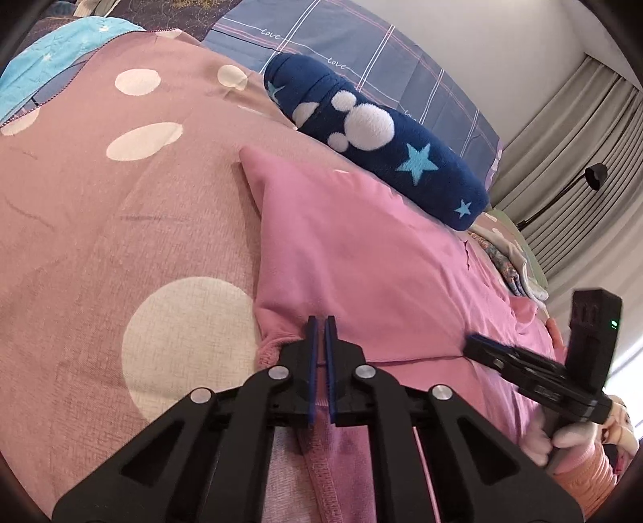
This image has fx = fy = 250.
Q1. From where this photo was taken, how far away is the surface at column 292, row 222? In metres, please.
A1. Approx. 0.141 metres

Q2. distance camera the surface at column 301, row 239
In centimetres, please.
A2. Approx. 13.7 centimetres

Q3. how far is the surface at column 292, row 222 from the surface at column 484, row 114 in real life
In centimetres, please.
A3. Approx. 154.6 centimetres

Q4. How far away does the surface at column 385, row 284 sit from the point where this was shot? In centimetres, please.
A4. Approx. 15.8 centimetres

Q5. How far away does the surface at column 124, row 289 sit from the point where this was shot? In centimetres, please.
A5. Approx. 7.8 centimetres

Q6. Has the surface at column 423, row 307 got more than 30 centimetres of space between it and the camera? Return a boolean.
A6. False

